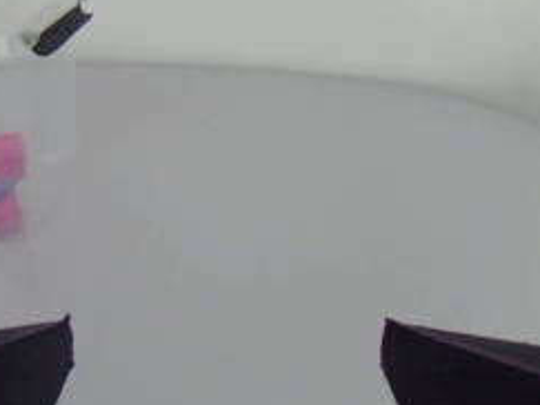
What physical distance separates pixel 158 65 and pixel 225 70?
9.9 centimetres

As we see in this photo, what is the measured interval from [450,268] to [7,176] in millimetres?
360

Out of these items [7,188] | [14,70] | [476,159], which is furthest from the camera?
[476,159]

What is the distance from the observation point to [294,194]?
1.524 ft

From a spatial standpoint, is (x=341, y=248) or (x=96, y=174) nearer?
(x=341, y=248)

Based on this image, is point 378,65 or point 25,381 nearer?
point 25,381

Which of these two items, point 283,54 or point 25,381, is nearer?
point 25,381

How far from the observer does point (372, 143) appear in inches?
21.86

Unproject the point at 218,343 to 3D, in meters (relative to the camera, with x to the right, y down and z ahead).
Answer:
(-0.033, 0.092, 0.320)

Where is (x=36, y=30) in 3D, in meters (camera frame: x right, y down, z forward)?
(-0.154, -0.116, 0.297)

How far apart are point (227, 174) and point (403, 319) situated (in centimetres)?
22.1

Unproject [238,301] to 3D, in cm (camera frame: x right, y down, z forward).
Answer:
(-2.2, 7.0, 35.3)

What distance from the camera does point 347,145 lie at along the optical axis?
54.7 cm

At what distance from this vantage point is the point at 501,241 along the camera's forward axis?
16.91 inches

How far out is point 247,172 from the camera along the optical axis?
1.602 ft

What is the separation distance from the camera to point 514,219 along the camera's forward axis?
45.8cm

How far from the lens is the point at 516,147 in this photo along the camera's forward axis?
1.925 ft

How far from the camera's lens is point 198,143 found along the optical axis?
1.736 ft

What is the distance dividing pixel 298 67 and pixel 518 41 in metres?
0.34

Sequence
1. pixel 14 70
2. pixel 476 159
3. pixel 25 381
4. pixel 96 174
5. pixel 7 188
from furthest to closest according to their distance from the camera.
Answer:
pixel 476 159 → pixel 96 174 → pixel 7 188 → pixel 14 70 → pixel 25 381

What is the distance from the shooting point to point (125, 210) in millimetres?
425

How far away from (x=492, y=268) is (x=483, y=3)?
43.3 cm

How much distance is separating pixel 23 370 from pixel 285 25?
665 millimetres
